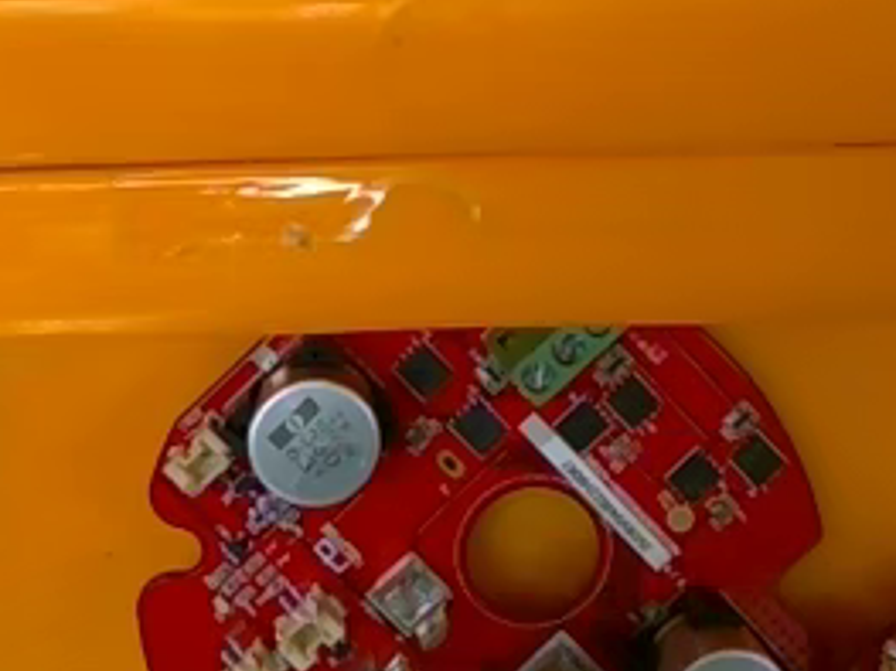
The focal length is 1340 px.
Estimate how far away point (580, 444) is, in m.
0.177
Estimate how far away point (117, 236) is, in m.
0.113
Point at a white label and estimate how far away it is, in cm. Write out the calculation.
Pixel: (597, 492)
Opposite edges: (527, 419), (669, 561)
Size in pixels = sqrt((669 - 527)**2 + (561 - 419)**2) = 201 px
Physical size ~ 2.8 cm
Depth = focal length * physical size / size in pixels = 1340 * 2.8 / 201 = 18.7 cm
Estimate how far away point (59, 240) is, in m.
0.113
